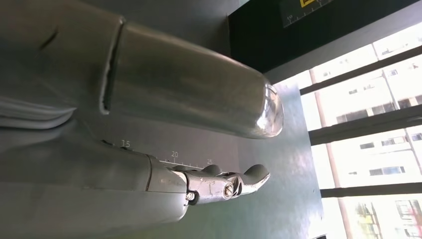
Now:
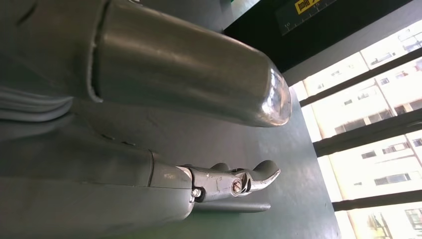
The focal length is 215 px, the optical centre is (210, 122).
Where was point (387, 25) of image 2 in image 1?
[384, 27]
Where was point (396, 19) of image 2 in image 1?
[393, 21]
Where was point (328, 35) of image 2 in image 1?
[327, 32]
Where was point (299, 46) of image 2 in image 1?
[298, 40]
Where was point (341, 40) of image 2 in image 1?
[338, 38]
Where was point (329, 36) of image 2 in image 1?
[327, 33]
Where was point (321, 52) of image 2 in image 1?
[318, 48]
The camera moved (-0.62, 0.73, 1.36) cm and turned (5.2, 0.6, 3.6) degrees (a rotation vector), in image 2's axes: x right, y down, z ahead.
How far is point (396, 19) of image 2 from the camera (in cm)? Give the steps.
Match in image 1: (393, 21)
Lens distortion: small
Without the rotation = (393, 21) rotated by (-5.2, -0.6, -3.6) degrees = (376, 34)
Shift in x = 376 − 396 = -20 px
Pixels from centre = 376 − 210 = 166 px
Depth = (focal length × move right − pixels from centre × move ahead) / shift = (215 × (-0.62) − 166 × 1.36) / (-20) = (-133.3 − 225.76) / (-20) = -359.06 / (-20) = 18.0 cm
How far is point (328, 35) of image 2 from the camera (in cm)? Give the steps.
Match in image 1: (327, 32)
Lens distortion: small
Without the rotation = (327, 32) rotated by (-5.2, -0.6, -3.6) degrees = (315, 48)
Shift in x = 315 − 328 = -13 px
Pixels from centre = 315 − 210 = 105 px
Depth = (focal length × move right − pixels from centre × move ahead) / shift = (215 × (-0.62) − 105 × 1.36) / (-13) = (-133.3 − 142.8) / (-13) = -276.1 / (-13) = 21.2 cm
